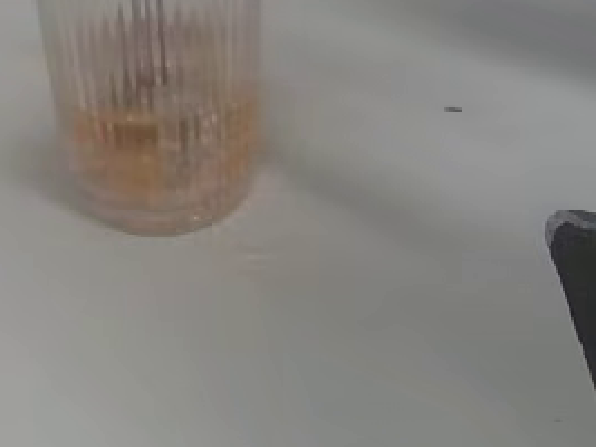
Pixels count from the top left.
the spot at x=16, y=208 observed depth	12 inches
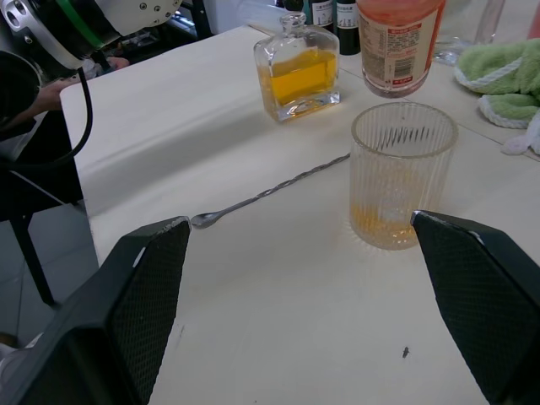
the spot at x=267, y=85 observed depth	16 inches
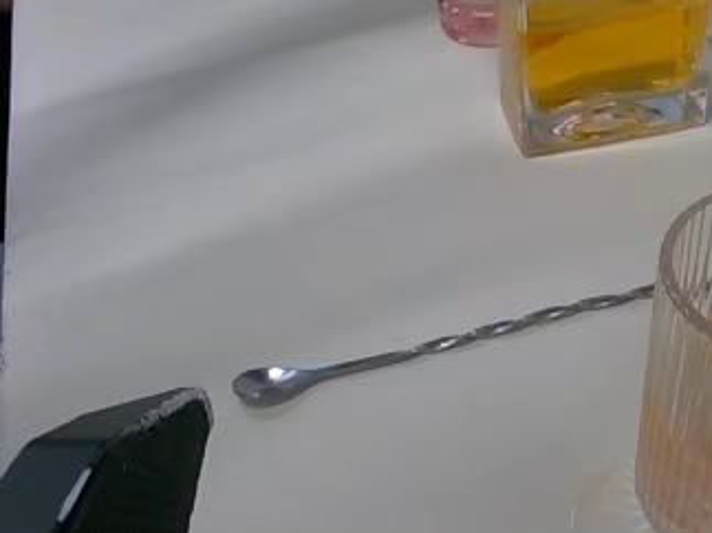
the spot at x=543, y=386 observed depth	12 inches
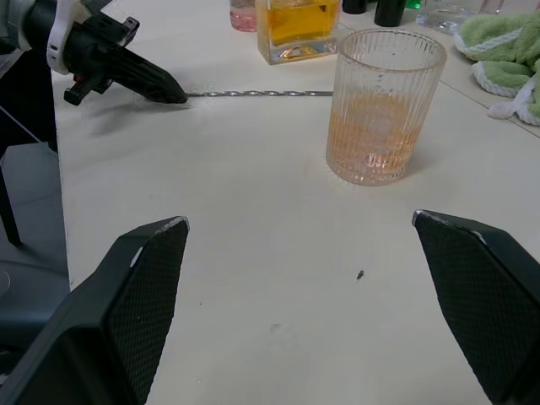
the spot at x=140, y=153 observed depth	11 inches
